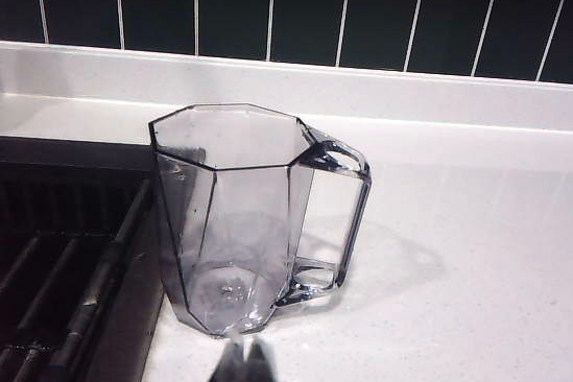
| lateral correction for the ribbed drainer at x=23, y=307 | Left |
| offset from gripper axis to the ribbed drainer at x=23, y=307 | 18.3cm left; 17.8cm down |
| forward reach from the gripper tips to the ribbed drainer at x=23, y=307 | 17.0cm |
